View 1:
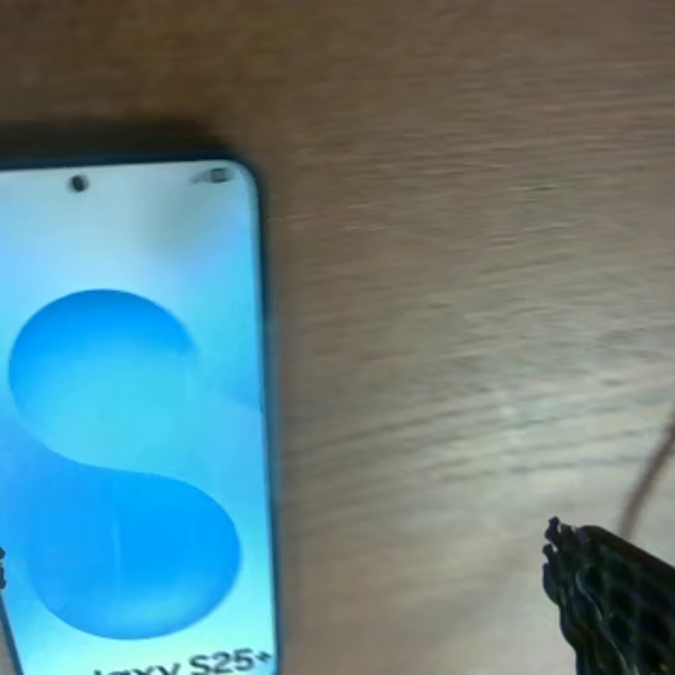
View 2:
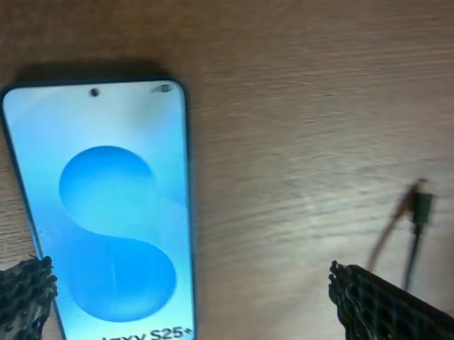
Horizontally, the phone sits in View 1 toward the left.
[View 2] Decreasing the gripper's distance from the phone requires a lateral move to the left.
